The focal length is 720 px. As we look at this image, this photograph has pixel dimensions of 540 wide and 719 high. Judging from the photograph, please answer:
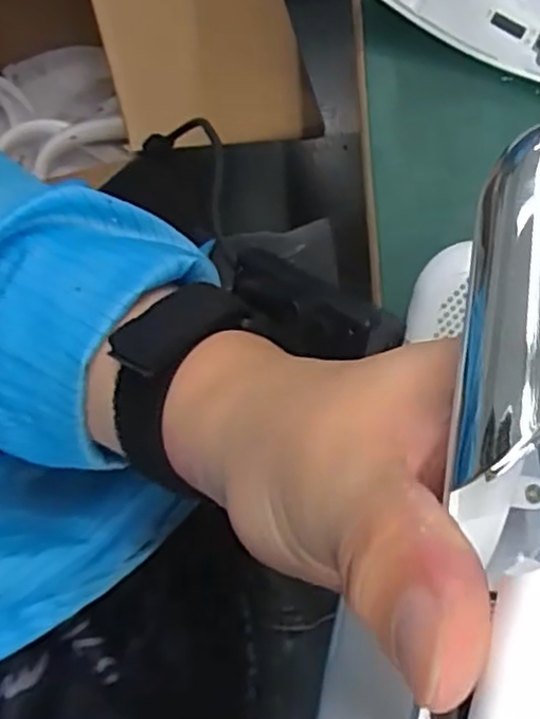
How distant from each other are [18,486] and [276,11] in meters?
0.590

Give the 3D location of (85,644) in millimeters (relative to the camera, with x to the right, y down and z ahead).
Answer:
(-64, 103, 301)

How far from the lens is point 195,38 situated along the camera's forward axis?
0.760 meters

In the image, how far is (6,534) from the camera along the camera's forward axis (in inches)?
11.89

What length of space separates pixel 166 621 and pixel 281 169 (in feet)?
1.604

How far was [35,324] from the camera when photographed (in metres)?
0.249

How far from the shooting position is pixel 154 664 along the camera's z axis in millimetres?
332

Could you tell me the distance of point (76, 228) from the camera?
0.909 feet

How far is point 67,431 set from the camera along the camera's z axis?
0.864ft

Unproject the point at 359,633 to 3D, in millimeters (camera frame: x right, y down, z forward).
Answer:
(36, 100, 279)

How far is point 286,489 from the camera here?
0.163 metres

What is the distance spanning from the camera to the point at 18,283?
25.7 cm

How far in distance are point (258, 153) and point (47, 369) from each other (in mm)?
518

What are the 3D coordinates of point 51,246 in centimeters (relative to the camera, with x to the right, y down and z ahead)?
(-7.3, -4.2, 26.5)

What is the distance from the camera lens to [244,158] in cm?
71.3
